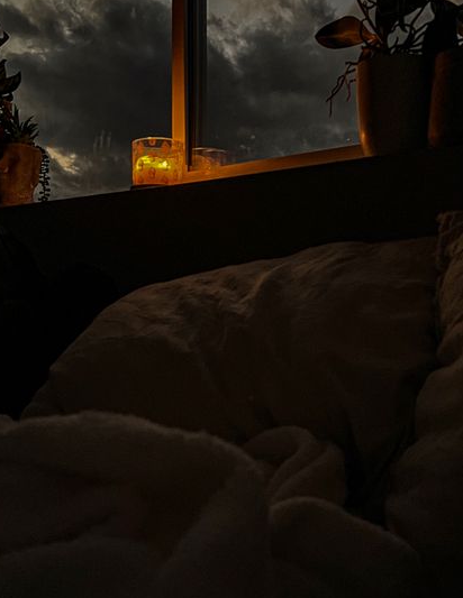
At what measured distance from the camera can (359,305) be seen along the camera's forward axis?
859mm

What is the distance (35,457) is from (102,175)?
6.21 feet

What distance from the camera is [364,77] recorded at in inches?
56.2

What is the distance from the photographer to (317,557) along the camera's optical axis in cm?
53

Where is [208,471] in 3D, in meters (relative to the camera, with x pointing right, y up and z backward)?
(-0.01, -0.10, -0.45)

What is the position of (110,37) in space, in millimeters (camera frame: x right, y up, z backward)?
(-352, 762, -2309)

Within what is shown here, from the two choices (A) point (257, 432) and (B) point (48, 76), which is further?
(B) point (48, 76)

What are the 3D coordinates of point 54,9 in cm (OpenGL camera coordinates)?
(-54, 88, -242)

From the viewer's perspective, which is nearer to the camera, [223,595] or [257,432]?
[223,595]

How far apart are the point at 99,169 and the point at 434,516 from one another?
1883 mm

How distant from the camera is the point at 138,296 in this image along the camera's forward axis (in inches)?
41.9

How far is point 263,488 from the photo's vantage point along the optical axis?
43cm

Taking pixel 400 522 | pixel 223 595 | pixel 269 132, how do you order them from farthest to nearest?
pixel 269 132
pixel 400 522
pixel 223 595

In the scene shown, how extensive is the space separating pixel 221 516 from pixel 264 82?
5.56 ft

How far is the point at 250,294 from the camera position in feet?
3.15

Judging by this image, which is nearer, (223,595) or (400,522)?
(223,595)

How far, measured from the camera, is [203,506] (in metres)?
0.43

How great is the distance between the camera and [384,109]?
1.41 meters

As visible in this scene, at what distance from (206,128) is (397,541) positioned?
65.5 inches

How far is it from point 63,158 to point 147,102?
0.34 meters

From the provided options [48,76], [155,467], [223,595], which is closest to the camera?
[223,595]

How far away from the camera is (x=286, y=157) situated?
6.00 ft

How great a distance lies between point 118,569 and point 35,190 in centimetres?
206
